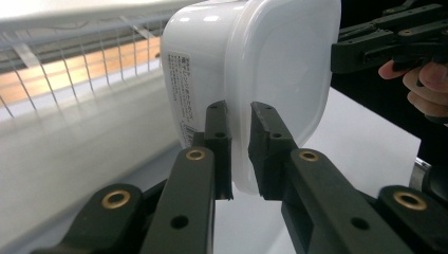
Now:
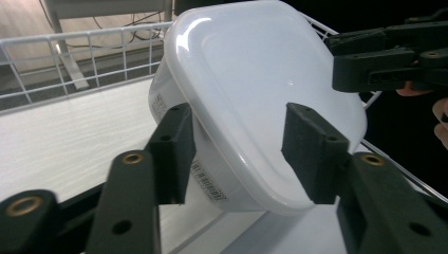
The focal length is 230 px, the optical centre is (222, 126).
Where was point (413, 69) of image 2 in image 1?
moved
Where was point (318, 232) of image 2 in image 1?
hidden
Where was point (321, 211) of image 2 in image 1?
hidden
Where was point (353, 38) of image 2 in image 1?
moved
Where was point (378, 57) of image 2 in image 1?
moved
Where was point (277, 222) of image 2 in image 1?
hidden
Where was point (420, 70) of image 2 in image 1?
moved
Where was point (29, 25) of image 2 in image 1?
out of view
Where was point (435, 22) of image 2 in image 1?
moved
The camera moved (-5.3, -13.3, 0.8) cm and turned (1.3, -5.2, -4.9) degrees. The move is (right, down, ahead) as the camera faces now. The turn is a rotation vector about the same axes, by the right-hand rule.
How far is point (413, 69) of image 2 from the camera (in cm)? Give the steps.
Same point in image 1: it moved, so can't triangulate
Depth ≈ 12.7 cm
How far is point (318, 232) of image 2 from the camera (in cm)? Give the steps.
Same point in image 1: hidden, so can't triangulate
Depth ≈ 36.9 cm
